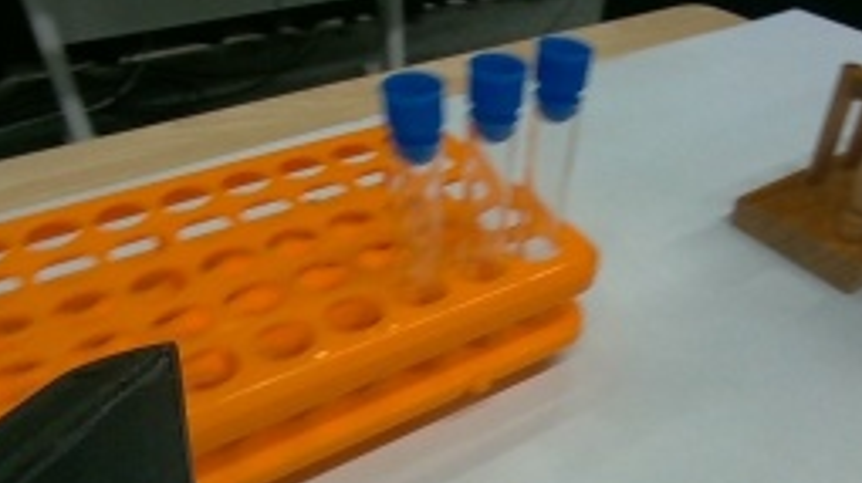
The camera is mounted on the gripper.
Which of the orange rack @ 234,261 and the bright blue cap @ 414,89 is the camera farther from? The orange rack
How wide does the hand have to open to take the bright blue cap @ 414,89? Around 1.3 centimetres
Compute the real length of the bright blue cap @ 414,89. Around 2.2 centimetres
